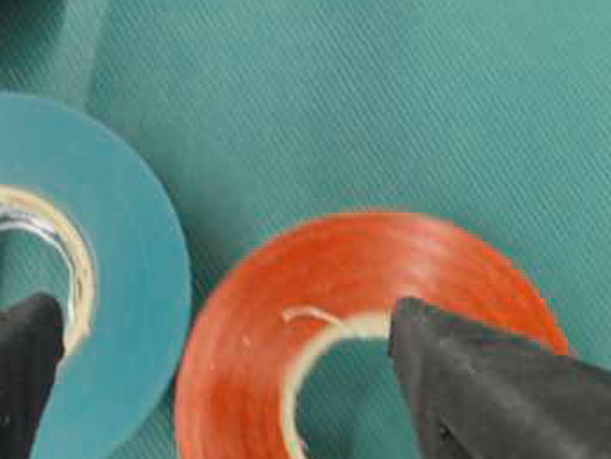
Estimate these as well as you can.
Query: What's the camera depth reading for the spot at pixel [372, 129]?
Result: Approximately 24.2 cm.
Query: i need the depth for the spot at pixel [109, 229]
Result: Approximately 22.4 cm.
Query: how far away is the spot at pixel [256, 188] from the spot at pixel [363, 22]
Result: Approximately 4.2 cm.
